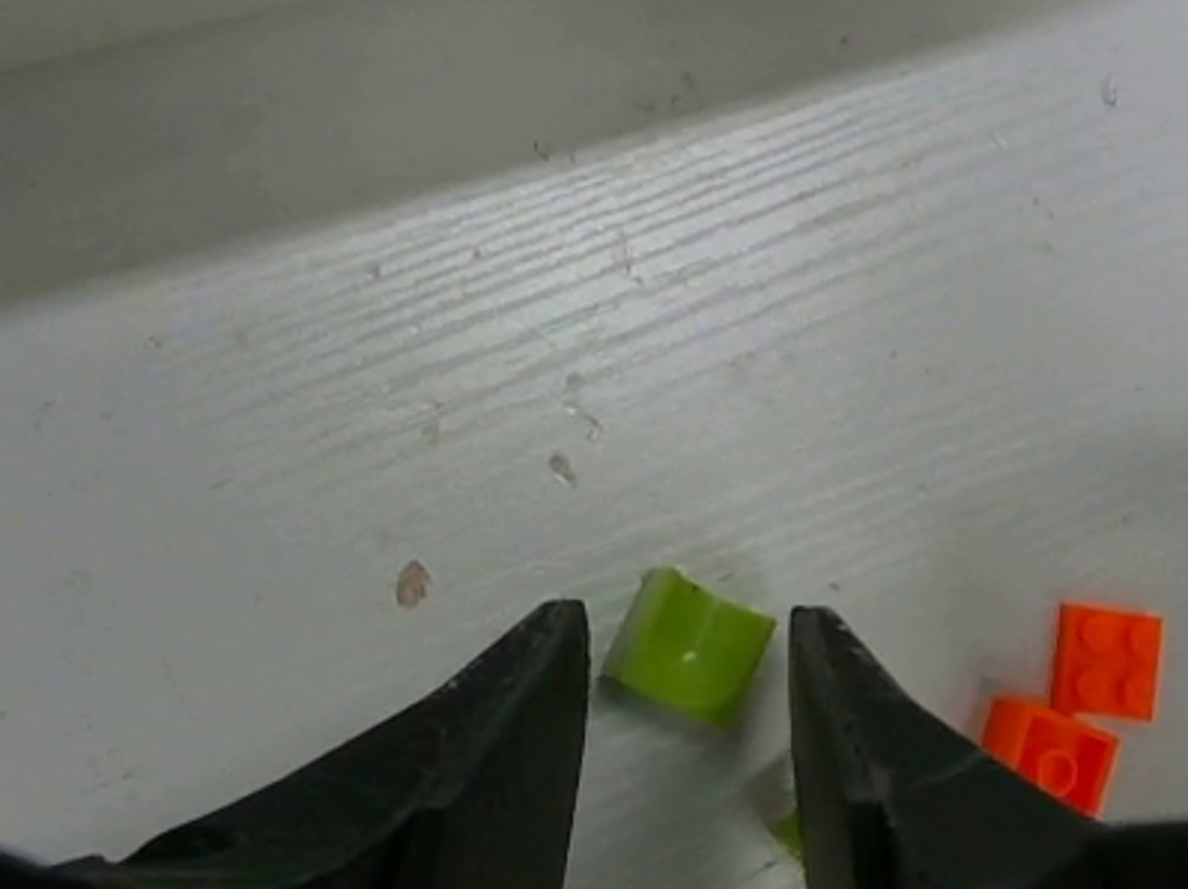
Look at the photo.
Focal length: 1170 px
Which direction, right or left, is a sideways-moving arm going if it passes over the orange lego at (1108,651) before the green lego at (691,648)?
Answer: left
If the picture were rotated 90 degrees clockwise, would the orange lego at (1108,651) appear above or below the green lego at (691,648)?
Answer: below
